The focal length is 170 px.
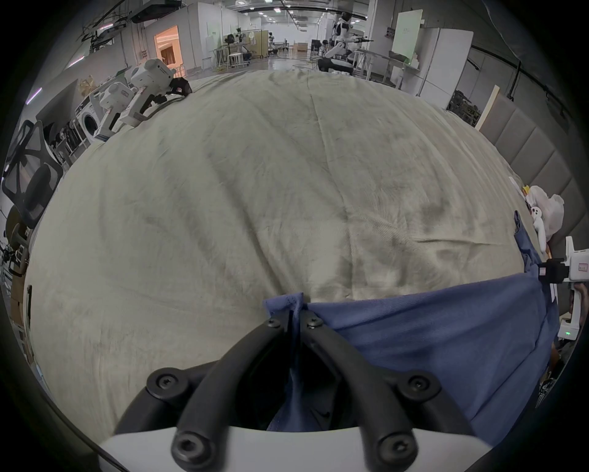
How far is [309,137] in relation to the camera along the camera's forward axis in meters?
0.189

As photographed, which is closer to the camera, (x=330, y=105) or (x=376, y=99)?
(x=330, y=105)

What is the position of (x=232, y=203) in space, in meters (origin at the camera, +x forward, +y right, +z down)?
(0.136, -0.051, -0.027)

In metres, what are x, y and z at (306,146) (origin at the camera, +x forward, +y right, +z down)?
(0.178, 0.013, -0.101)

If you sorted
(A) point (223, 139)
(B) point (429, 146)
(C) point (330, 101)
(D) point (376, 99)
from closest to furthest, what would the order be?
(A) point (223, 139)
(B) point (429, 146)
(C) point (330, 101)
(D) point (376, 99)

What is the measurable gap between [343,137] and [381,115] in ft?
0.547

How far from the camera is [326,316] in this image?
10.3 centimetres

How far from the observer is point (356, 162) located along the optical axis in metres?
0.170

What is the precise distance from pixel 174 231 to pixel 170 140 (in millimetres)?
183

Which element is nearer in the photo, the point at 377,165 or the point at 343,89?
the point at 377,165

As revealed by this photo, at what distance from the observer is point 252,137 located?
0.611 feet

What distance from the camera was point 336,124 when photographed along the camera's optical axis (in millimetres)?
214

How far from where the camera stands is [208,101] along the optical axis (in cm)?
27.9

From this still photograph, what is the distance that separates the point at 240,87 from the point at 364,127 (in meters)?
0.342

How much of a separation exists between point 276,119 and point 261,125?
2.8 centimetres

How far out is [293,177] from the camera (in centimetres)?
15.2

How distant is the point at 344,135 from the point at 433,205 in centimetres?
13.9

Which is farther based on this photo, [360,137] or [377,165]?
[360,137]

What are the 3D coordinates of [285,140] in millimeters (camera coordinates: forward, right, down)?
(183, -12, -112)

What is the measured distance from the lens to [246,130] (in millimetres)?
195

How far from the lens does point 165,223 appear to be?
12.8 centimetres

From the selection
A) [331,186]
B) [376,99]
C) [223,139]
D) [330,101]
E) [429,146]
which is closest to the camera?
[331,186]

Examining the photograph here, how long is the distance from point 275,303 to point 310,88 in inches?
17.91
